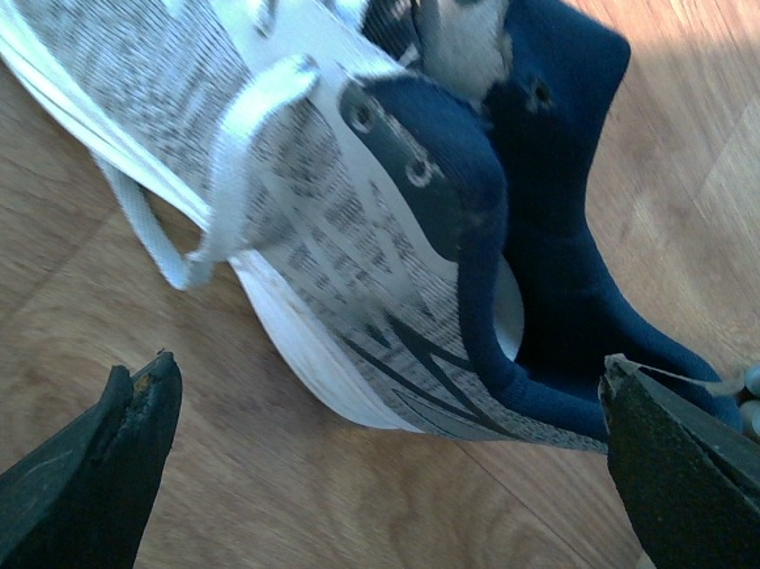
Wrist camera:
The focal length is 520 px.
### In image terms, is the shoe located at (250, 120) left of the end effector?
yes

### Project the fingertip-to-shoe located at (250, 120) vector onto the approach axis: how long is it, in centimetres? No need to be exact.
~1cm

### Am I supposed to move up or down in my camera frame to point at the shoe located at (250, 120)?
up

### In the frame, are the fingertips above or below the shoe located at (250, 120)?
below

